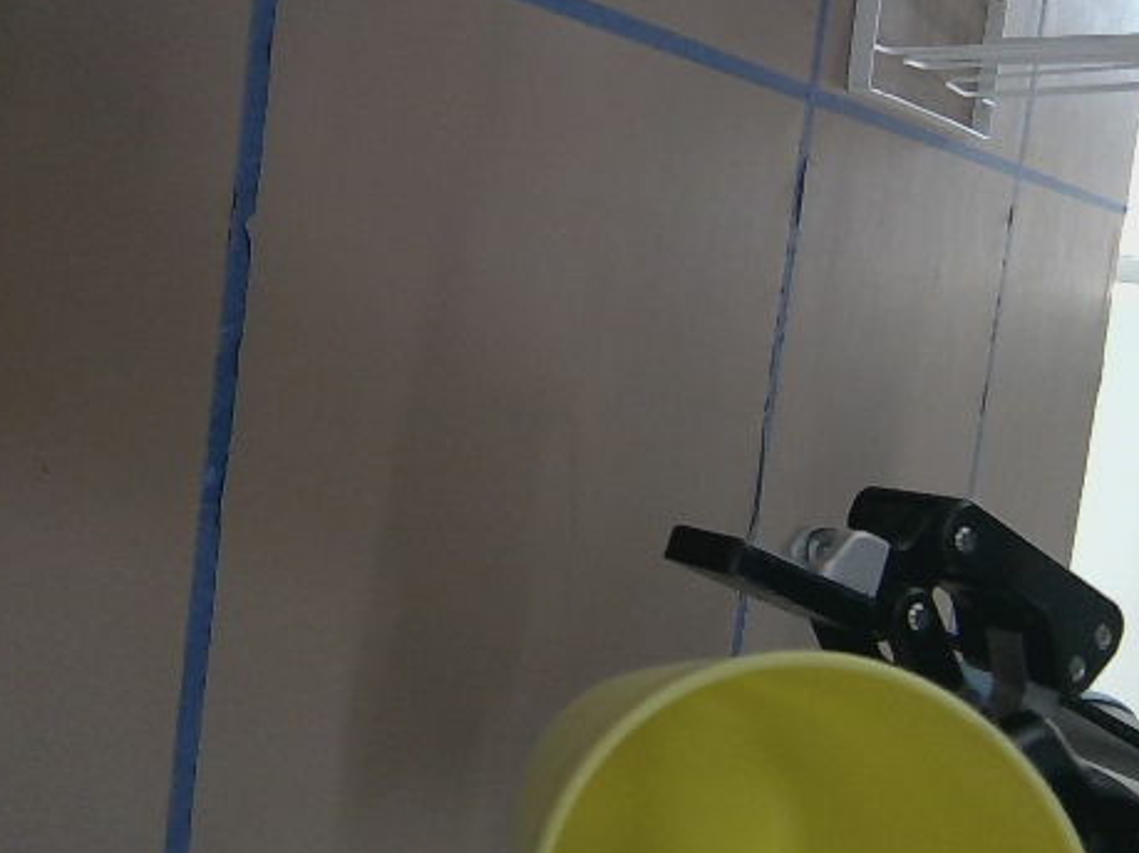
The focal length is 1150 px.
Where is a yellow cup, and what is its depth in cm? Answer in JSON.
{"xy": [785, 777], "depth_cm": 24.7}
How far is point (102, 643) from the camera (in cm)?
34.9
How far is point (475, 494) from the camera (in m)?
0.474
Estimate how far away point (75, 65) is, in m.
0.318
